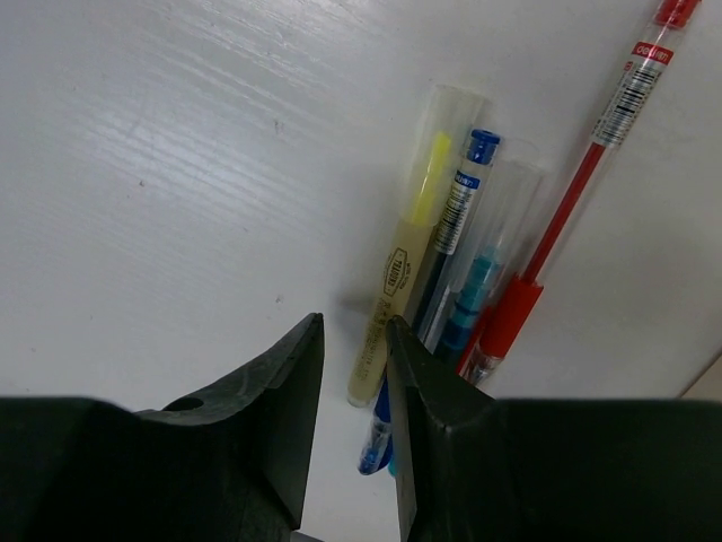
* **fingertips to the pen @ (455,110):** 7.4 centimetres
